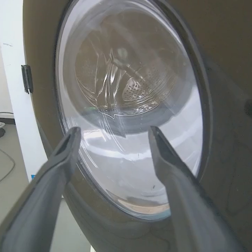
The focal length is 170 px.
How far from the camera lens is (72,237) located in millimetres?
535

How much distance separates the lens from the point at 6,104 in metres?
0.967

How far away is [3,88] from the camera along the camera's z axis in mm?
921

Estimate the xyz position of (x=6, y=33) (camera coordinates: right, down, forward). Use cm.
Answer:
(-25.7, -20.0, 34.1)

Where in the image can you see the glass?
[127,87]

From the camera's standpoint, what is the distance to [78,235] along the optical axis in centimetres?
54.2

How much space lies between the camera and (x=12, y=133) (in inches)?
38.18

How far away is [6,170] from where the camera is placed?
0.732 meters

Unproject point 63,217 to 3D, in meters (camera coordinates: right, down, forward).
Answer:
(-0.217, 0.319, 0.584)

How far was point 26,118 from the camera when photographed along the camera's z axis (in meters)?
0.445

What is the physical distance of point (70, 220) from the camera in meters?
0.580
